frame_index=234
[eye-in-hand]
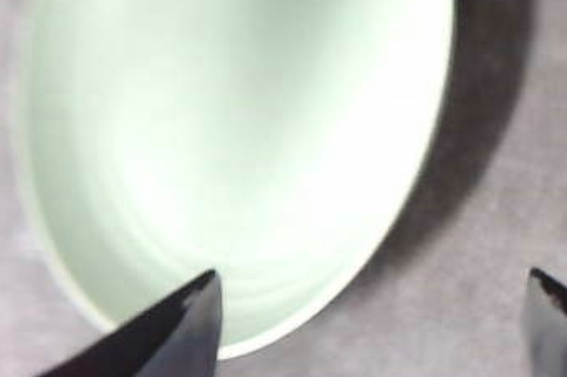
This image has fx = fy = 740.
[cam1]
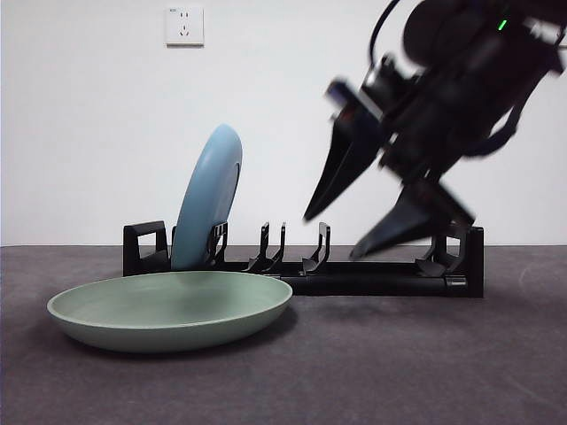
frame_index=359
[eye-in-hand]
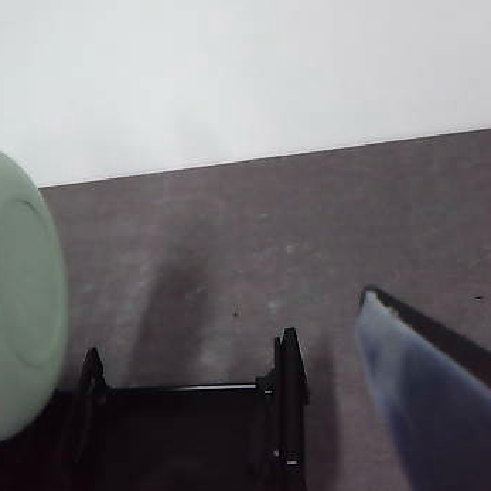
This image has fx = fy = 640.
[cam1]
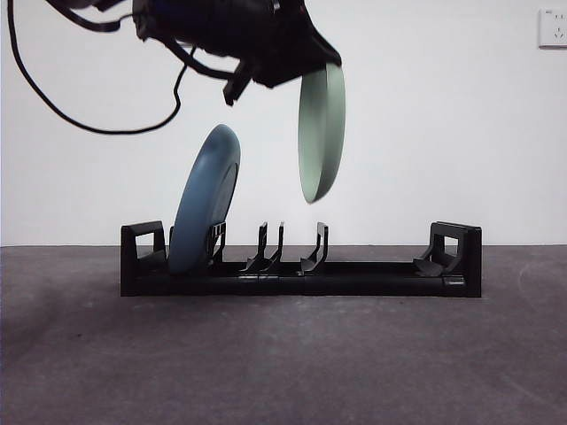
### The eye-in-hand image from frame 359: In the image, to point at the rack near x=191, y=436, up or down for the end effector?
down

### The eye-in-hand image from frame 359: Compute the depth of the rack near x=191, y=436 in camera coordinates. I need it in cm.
53

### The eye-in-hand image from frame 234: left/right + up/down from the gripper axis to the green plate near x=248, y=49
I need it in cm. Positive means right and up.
(-4, 1)

